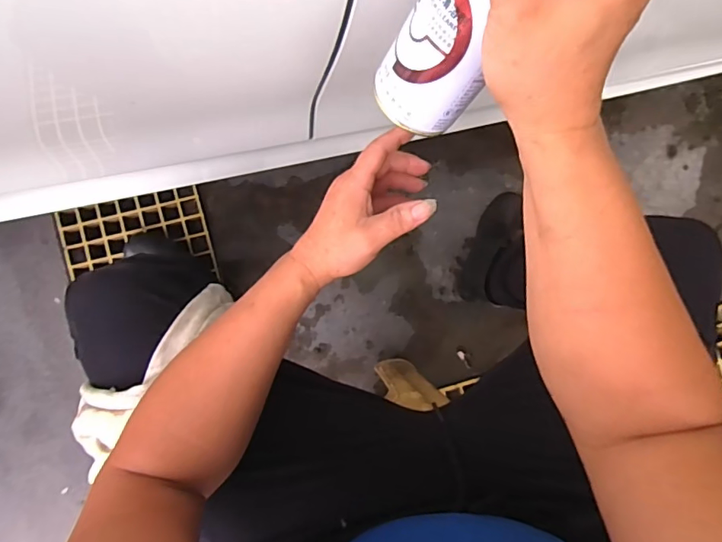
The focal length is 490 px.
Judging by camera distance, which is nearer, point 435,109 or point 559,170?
point 559,170

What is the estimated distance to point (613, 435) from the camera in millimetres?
325

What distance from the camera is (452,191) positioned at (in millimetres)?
1028

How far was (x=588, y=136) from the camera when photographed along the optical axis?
0.272m

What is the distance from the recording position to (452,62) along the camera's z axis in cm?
29.2

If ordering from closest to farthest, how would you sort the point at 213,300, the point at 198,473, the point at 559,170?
1. the point at 559,170
2. the point at 198,473
3. the point at 213,300

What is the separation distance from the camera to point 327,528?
44.7 cm

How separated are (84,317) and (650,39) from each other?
4.134 ft

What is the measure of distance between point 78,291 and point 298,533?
306mm

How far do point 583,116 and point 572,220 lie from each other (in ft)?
0.187

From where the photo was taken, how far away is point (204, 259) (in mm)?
922

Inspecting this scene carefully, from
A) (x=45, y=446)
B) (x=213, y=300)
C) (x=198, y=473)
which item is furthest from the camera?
(x=45, y=446)

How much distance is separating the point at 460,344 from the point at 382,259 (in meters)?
0.233

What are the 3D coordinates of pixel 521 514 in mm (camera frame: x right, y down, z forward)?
(144, 220, 451)

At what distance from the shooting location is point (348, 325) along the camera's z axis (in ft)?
3.208

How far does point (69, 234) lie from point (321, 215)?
2.289ft

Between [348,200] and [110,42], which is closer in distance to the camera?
[348,200]

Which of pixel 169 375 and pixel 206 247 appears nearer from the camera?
pixel 169 375

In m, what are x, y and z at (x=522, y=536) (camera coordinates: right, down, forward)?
(0.136, 0.225, 0.423)

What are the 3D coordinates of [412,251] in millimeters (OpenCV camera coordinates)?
(103, -40, 1015)

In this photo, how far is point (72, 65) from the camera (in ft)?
1.904

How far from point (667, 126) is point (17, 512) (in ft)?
4.964

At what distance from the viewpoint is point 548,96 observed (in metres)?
0.256
